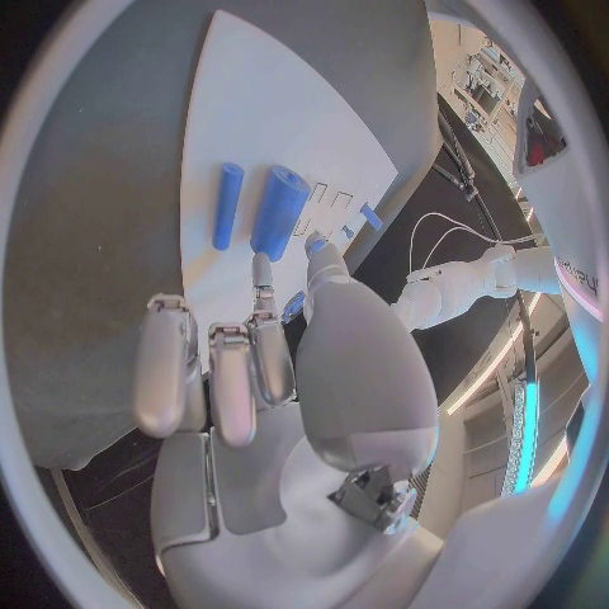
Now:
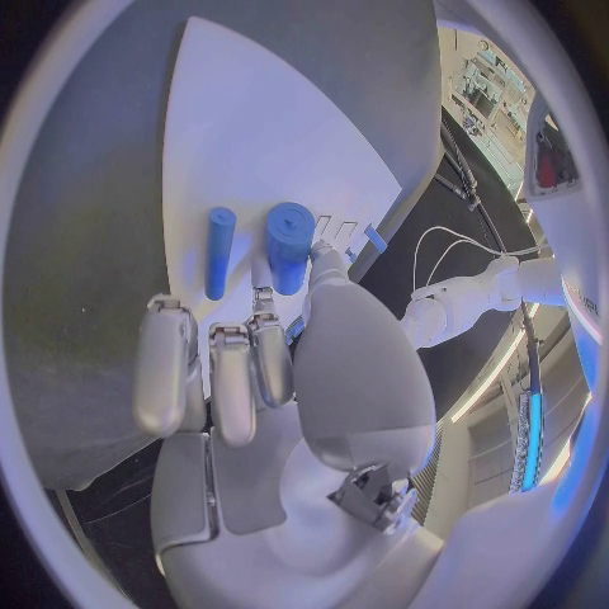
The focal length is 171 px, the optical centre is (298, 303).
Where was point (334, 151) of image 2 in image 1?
[330, 126]
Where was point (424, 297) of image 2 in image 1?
[419, 279]
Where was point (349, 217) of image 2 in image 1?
[345, 189]
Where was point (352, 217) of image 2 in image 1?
[348, 190]
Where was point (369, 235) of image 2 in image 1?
[367, 215]
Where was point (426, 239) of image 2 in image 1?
[423, 223]
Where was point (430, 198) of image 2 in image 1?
[428, 188]
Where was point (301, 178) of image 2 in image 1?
[300, 147]
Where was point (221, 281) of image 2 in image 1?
[228, 230]
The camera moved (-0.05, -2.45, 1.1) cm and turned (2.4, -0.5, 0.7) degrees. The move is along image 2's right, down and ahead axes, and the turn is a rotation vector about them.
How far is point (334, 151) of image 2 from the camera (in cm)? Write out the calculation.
Same point in image 1: (330, 126)
Lens distortion: too large to triangulate
Estimated depth ~ 10.9 cm
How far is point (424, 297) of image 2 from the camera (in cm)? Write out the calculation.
Same point in image 1: (419, 279)
Lens distortion: too large to triangulate
Estimated depth ~ 32.7 cm
